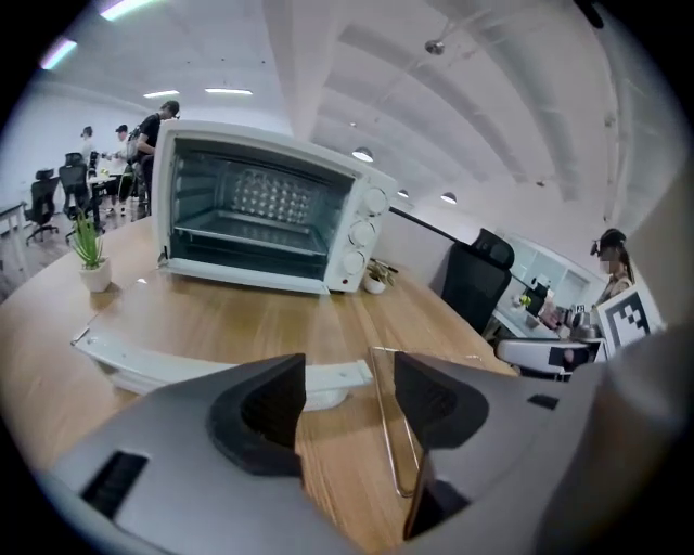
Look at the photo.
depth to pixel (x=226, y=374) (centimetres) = 5.2
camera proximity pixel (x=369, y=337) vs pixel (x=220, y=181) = pixel (x=369, y=337)
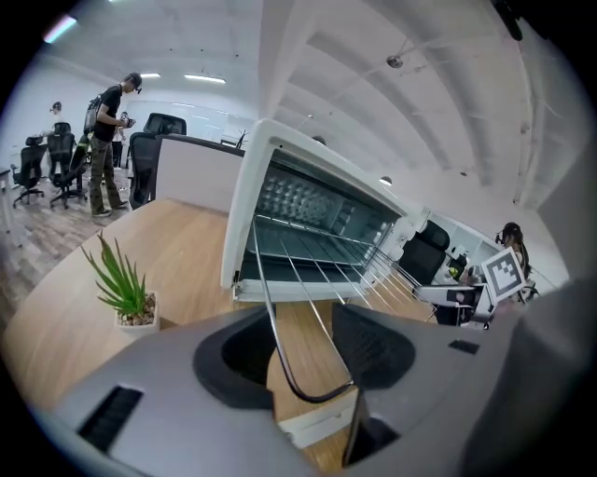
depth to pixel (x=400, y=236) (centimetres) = 30.8
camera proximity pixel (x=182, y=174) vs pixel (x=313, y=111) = pixel (x=182, y=174)
